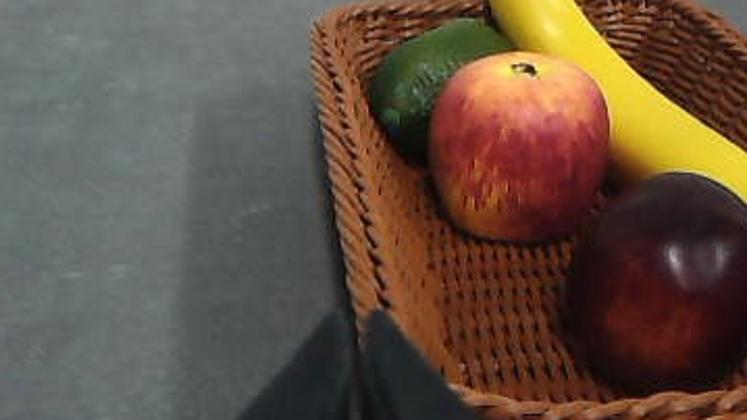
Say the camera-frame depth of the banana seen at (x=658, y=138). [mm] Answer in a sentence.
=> Looking through the camera, the banana seen at (x=658, y=138) is about 370 millimetres away.
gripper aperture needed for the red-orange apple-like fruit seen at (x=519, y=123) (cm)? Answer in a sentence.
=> The breadth of the red-orange apple-like fruit seen at (x=519, y=123) is about 6.6 centimetres.
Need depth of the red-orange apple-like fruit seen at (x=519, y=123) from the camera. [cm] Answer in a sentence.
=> The camera is separated from the red-orange apple-like fruit seen at (x=519, y=123) by 34.1 centimetres.
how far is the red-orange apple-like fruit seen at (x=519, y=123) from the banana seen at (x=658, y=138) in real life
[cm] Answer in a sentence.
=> The 3D distance between the banana seen at (x=658, y=138) and the red-orange apple-like fruit seen at (x=519, y=123) comes to 6.6 centimetres.
